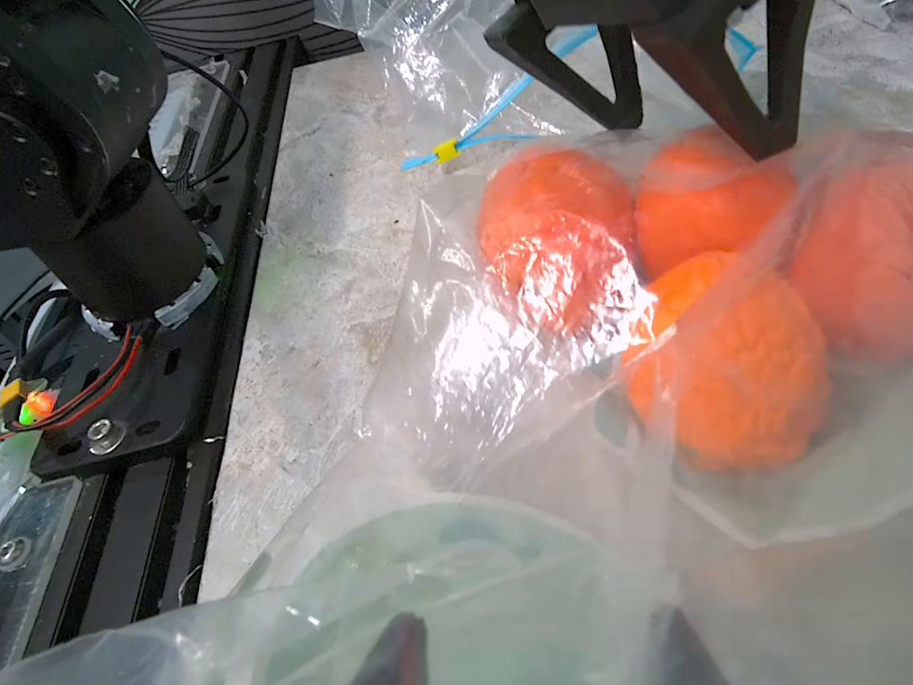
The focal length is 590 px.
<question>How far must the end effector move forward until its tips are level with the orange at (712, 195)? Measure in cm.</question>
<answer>about 15.2 centimeters</answer>
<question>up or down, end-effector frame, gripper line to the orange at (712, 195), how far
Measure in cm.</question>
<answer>up: 2.4 centimeters</answer>
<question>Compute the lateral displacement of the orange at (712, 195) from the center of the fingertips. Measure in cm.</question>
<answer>right: 6.9 centimeters</answer>
